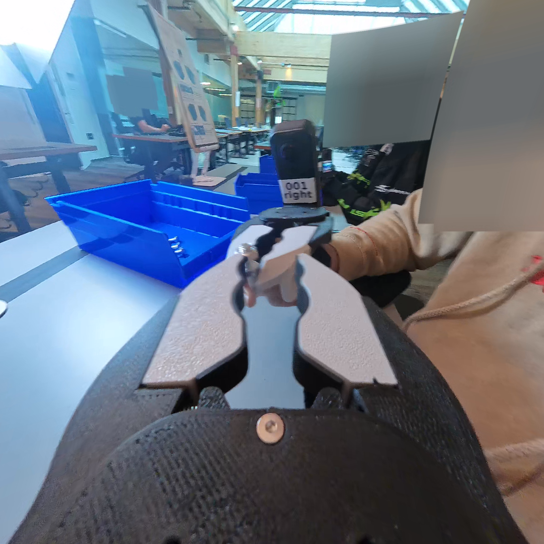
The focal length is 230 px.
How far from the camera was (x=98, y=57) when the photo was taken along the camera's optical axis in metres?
4.37

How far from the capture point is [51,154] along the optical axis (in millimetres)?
1530

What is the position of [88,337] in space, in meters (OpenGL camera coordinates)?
(-0.225, -0.080, -0.280)

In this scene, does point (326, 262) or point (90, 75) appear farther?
point (90, 75)

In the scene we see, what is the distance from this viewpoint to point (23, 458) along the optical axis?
0.592 feet

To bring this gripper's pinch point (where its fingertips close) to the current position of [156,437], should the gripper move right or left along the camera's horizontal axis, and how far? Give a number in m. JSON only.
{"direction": "left", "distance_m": 0.024}

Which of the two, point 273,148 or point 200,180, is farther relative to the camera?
point 200,180

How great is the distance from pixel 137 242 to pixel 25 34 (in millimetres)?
470

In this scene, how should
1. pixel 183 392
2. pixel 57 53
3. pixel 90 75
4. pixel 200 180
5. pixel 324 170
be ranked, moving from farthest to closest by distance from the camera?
pixel 90 75 > pixel 57 53 > pixel 200 180 > pixel 324 170 > pixel 183 392

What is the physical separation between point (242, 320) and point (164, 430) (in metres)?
0.04

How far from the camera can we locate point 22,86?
45.2 centimetres

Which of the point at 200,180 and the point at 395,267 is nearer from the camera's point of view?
the point at 395,267

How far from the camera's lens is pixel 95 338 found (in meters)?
0.28

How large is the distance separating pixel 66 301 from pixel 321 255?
14.61 inches

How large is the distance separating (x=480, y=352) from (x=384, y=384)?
0.21 metres

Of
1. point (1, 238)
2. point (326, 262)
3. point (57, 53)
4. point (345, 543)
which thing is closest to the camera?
point (345, 543)

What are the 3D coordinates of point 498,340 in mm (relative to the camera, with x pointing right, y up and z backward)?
(196, -59, -198)

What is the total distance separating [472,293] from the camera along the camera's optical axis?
0.24m

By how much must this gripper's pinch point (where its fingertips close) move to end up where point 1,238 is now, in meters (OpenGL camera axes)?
(-1.998, 0.237, -1.542)

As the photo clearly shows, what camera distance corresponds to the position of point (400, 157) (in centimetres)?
84.3

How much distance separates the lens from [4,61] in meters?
0.44

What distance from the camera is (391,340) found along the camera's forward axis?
75 mm

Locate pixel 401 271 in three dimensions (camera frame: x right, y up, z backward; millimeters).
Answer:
(225, 2, -396)

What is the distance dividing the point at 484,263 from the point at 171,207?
1.908ft

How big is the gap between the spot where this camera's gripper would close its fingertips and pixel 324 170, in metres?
0.96

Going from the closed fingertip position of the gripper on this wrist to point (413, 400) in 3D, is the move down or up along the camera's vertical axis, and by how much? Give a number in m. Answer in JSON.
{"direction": "down", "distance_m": 0.042}

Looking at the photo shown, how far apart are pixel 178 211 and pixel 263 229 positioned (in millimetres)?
411
